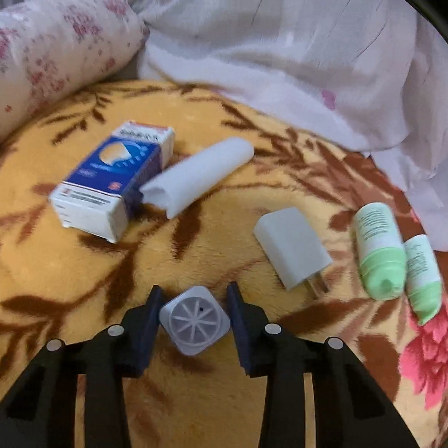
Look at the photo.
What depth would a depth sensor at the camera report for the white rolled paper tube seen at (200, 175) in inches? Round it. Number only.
6
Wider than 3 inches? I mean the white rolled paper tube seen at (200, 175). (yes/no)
No.
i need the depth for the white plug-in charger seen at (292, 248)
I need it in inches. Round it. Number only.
5
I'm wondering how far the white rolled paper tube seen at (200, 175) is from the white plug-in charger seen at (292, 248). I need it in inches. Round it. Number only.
3
